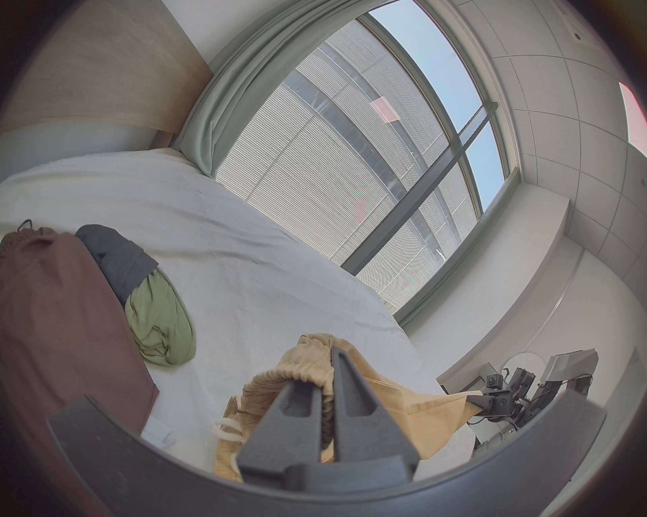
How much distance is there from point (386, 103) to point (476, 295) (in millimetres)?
2036

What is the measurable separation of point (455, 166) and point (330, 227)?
1423 mm

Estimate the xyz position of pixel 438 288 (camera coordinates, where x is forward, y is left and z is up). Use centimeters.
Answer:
(180.4, -135.2, -35.4)

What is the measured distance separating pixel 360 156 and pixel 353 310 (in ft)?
3.506

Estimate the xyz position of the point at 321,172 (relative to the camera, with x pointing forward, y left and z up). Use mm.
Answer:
(1146, 8, 601)

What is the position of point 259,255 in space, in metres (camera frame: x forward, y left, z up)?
(0.599, 0.224, 0.010)

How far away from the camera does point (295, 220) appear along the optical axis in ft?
4.146

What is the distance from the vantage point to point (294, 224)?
4.192ft

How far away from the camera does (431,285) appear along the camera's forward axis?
1.787 m

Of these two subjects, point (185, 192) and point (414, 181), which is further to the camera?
point (414, 181)

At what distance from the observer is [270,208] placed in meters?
1.156

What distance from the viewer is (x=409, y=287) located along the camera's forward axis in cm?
189.0

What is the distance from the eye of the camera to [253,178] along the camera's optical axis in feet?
3.345

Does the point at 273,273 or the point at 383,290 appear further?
the point at 383,290

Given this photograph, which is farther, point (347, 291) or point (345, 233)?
point (345, 233)

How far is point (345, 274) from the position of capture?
1314 millimetres

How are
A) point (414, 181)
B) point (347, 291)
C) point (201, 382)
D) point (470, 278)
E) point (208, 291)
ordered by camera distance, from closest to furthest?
point (201, 382) < point (208, 291) < point (347, 291) < point (414, 181) < point (470, 278)

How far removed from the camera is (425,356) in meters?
1.599

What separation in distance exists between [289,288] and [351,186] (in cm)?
100.3

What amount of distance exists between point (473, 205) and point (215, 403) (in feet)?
8.609

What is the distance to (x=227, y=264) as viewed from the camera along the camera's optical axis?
42.7cm

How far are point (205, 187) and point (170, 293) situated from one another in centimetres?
66.6

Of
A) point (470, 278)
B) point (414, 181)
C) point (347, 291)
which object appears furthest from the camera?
point (470, 278)
